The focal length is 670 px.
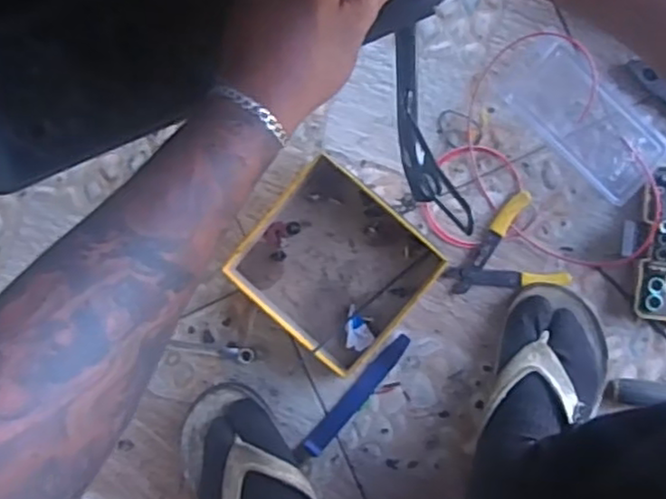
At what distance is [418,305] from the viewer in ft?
2.290

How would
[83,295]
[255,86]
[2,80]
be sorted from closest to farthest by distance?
[83,295] < [255,86] < [2,80]

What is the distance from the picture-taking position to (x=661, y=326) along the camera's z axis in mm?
685

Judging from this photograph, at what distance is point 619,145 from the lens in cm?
69.3

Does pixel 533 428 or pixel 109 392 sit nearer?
pixel 109 392

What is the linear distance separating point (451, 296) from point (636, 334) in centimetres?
19.5

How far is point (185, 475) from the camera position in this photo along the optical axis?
0.698 meters

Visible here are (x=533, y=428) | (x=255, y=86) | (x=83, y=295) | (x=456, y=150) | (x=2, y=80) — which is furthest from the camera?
(x=456, y=150)

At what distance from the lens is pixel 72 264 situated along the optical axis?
29.4 centimetres

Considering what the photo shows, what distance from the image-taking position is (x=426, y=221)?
27.80 inches

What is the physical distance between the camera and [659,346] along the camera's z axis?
0.683m

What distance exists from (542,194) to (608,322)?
150 millimetres

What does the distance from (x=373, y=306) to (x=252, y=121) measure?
40.5 centimetres

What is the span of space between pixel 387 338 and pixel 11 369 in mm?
471

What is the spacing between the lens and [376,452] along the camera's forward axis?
2.324 ft

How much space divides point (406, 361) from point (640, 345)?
24.3 cm

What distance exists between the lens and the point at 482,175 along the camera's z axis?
70.3 centimetres

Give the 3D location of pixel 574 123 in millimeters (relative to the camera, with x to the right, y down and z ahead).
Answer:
(252, -132, 692)

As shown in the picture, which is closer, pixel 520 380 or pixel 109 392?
pixel 109 392

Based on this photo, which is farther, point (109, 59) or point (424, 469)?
point (424, 469)

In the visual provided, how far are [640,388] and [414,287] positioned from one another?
9.58 inches

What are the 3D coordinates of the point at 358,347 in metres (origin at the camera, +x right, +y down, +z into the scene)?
(0.027, 0.102, 0.696)

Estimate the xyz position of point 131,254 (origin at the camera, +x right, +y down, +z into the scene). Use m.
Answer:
(-0.088, 0.002, 0.299)
